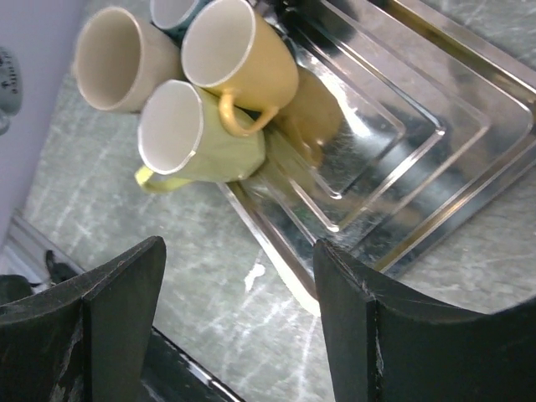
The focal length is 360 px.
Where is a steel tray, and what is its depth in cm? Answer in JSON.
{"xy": [422, 119], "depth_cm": 31.0}
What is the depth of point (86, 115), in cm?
59.5
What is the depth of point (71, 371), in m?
0.074
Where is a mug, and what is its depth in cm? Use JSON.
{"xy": [237, 59], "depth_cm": 30.4}
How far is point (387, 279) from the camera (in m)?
0.097
